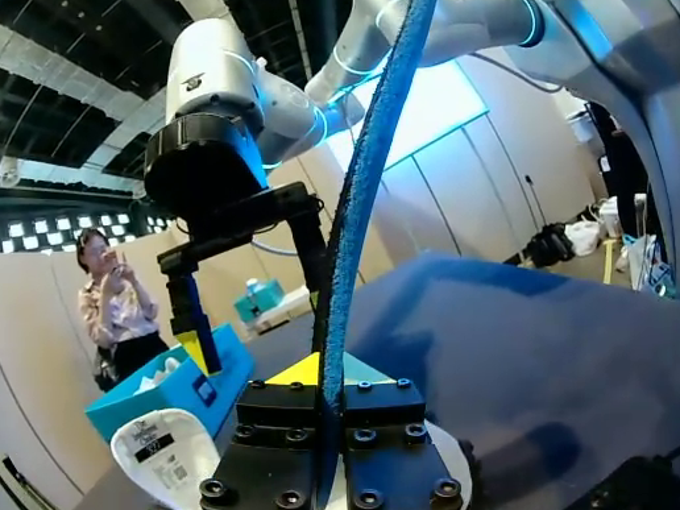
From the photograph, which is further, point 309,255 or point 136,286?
point 136,286

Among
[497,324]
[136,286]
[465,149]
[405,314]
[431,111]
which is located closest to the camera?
[497,324]

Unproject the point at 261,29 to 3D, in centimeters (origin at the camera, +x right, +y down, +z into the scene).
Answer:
(-132.2, -387.0, 349.2)

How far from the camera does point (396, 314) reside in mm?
595

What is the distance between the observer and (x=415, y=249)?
2130 mm

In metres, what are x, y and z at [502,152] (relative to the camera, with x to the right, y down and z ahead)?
(1.393, -0.862, 1.968)

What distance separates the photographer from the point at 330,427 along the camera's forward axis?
0.080 m

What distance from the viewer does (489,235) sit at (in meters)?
2.069

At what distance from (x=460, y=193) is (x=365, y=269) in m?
0.988

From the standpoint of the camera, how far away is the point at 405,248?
214.7 cm

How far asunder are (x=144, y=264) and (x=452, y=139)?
3.007 meters

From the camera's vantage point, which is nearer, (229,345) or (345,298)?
(345,298)

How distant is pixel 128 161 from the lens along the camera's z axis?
462.6 cm

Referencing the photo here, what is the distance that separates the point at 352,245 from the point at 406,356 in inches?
15.08

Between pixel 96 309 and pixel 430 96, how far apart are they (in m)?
2.100

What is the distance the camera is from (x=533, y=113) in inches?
72.31

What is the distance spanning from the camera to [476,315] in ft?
1.328
